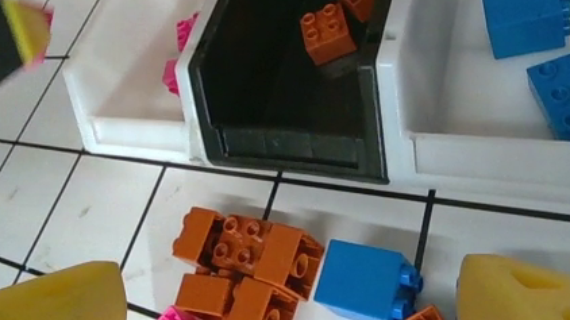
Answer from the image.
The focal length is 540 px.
Operator: Would a sleeve tailored to the black container at (272, 111) be too loose on the orange-brown lego at (328, 41)?
Robot: yes
Operator: On a crowded shelf, which would be harder to squeeze into a gap, the black container at (272, 111) or the orange-brown lego at (328, 41)?
Robot: the black container
